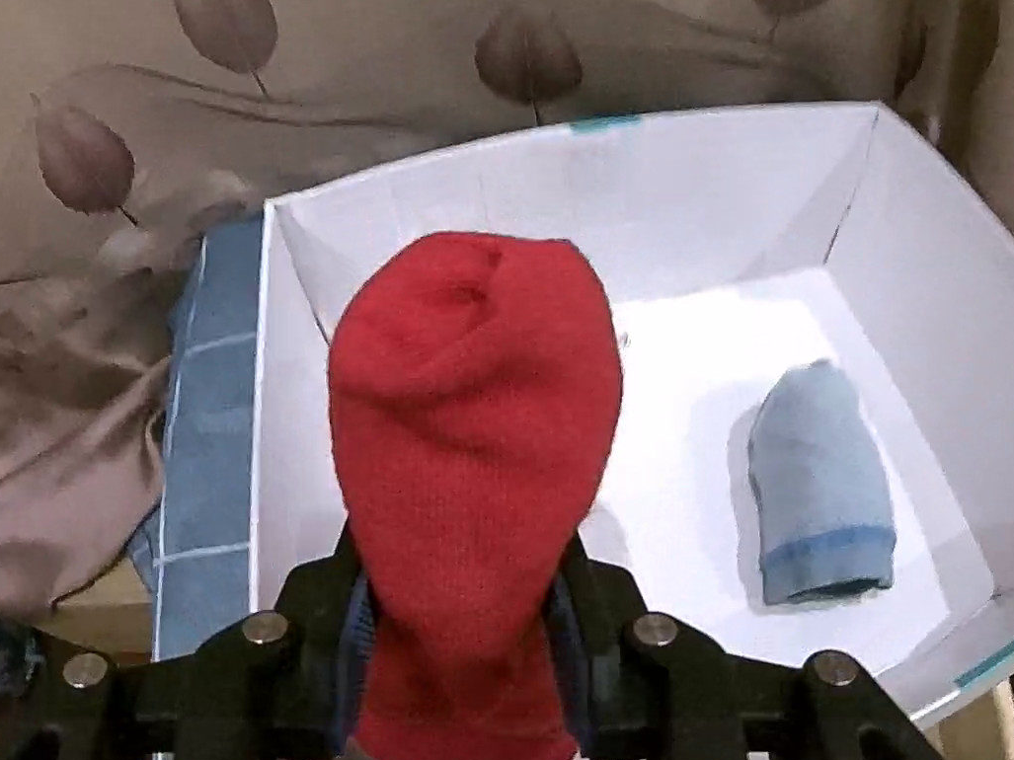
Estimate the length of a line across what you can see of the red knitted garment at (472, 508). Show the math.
Physical span ≈ 3.8 cm
Endpoints: (348, 508), (588, 508)
Span in the image = 588 − 348 = 240 px
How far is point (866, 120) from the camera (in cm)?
23.0
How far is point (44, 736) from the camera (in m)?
0.050
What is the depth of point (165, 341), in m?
0.469
